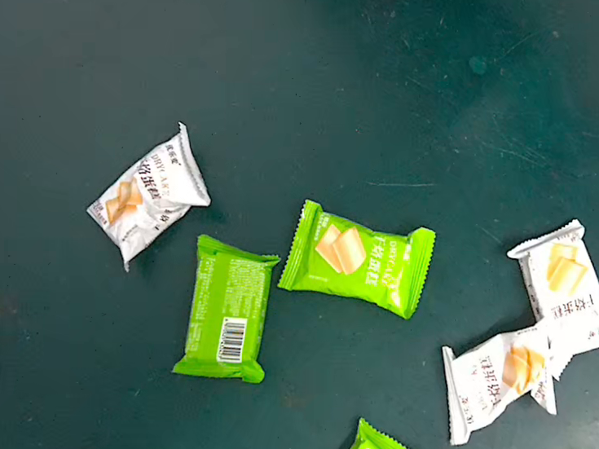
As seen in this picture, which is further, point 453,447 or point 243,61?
point 243,61

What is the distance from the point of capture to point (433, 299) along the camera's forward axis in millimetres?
340

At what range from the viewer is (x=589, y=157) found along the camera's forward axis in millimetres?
350

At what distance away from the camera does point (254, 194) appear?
0.382m

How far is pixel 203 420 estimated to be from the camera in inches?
13.46

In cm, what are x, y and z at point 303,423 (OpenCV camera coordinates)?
(0.5, 11.2, 33.1)

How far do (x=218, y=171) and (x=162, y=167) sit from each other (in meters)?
0.035

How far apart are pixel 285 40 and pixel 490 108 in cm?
15.3

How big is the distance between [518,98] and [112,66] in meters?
0.284

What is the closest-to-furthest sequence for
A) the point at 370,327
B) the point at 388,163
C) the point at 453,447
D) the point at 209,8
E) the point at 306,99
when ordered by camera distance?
the point at 453,447, the point at 370,327, the point at 388,163, the point at 306,99, the point at 209,8

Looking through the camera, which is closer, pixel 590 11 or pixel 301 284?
pixel 301 284

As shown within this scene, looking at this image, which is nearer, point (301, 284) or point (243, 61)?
point (301, 284)

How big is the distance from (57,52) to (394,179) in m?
0.248

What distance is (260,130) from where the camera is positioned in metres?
0.395

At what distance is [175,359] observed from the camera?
357 millimetres

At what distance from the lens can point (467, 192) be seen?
1.174 feet

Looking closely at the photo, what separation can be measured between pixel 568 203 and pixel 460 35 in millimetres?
140

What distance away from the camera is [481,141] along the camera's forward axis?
1.204ft

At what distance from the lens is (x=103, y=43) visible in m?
0.435

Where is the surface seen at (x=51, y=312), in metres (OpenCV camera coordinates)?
(-0.145, 0.053, 0.379)

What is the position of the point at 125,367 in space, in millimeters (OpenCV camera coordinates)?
(-100, 82, 361)

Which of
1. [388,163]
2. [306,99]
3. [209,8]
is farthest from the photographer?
[209,8]

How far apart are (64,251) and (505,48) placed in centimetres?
32.3
